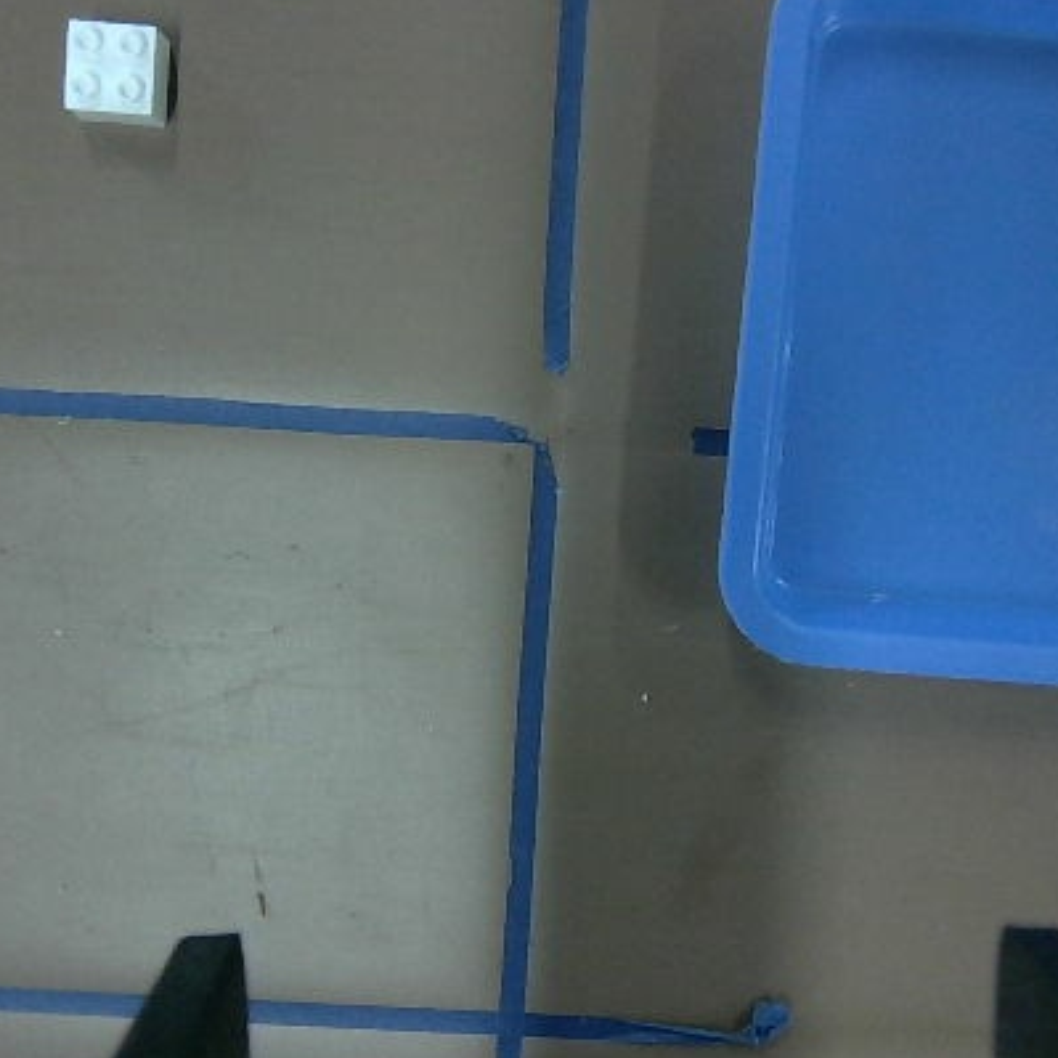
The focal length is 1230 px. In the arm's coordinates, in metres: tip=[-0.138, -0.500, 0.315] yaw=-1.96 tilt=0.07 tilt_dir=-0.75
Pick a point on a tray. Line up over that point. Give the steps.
Tray: at (1051, 417)
Spot straight below the gripper: (550, 613)
Offset right in the image ≈ 0.195 m
Offset up in the image ≈ 0.072 m
Image right, in the arm's axes = (cos(yaw), sin(yaw)) = (cos(-1.96), sin(-1.96)) = (-0.379, -0.925)
Image up, in the arm's axes = (-sin(yaw), cos(yaw)) = (0.925, -0.379)
Move = offset right × image right + offset up × image up = 0.195 × (-0.379, -0.925) + 0.072 × (0.925, -0.379) = (-0.007, -0.208) m
New position = tip + move = (-0.138, -0.500) + (-0.007, -0.208) = (-0.145, -0.708) m
Length of the move = √((-0.007)² + (-0.208)²) = 0.208 m
Lined up before moving (within 0.02 m)? 0.208 ≥ 0.02, so no
